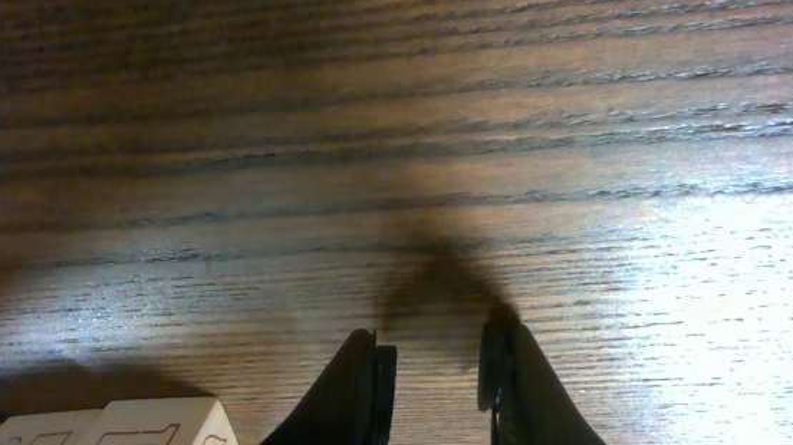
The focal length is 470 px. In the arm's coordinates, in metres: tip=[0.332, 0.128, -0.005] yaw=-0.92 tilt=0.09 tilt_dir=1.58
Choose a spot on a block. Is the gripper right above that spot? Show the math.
Block: at (164, 421)
Going straight down, the gripper lands at: (409, 338)
Error right in the picture ≈ -0.057 m
Error up in the picture ≈ -0.023 m
Picture right, in the arm's axes = (cos(yaw), sin(yaw)) = (cos(-0.92), sin(-0.92)) = (0.606, -0.796)
Picture up, in the arm's axes = (-sin(yaw), cos(yaw)) = (0.796, 0.606)
Move = error right × picture right + error up × picture up = -0.057 × (0.606, -0.796) + (-0.023) × (0.796, 0.606) = (-0.053, 0.031) m
New position = tip + move = (0.332, 0.128) + (-0.053, 0.031) = (0.279, 0.159) m
Distance to move = √((-0.053)² + 0.031²) = 0.061 m
Lined up (within 0.02 m)? 0.061 ≥ 0.02, so no
